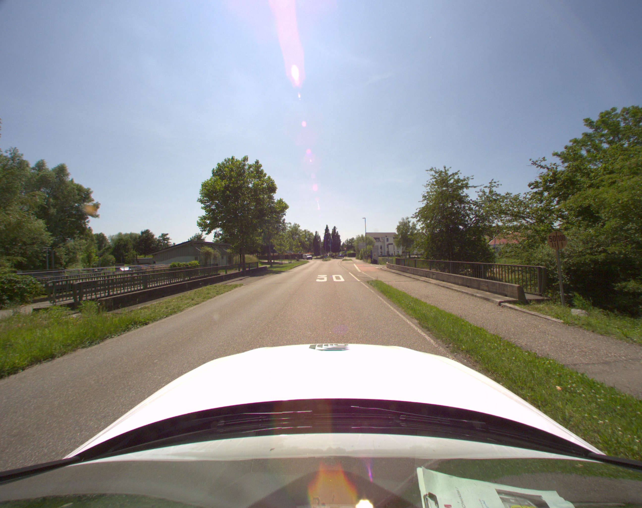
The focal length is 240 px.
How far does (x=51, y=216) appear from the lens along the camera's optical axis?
2917 cm

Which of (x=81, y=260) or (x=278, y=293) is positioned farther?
(x=81, y=260)

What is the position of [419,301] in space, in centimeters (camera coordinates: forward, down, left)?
(726, 146, -284)

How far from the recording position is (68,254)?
103ft

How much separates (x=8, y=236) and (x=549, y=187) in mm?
33417

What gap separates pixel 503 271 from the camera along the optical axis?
8.93 meters

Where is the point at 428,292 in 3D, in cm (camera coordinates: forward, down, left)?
(933, 152, -400)

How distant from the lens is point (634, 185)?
5276 millimetres

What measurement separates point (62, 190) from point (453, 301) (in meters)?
47.2

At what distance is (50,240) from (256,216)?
2496 cm

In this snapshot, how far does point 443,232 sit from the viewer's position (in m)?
19.4

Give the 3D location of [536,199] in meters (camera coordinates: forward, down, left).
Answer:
(10.12, -2.22, -8.88)

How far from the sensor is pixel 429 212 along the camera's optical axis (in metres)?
19.3

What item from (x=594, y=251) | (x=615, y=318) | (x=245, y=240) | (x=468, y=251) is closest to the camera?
(x=615, y=318)

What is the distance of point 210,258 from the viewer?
33235 mm

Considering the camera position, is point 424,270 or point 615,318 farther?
point 424,270

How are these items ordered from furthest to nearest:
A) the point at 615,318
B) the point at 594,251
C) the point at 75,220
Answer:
1. the point at 75,220
2. the point at 594,251
3. the point at 615,318

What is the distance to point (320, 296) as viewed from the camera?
8524 millimetres

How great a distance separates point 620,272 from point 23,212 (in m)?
36.9

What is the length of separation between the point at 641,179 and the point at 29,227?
35.1 metres

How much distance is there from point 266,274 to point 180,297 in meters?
10.9

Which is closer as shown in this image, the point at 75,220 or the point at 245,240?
the point at 245,240

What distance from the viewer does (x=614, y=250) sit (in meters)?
5.86
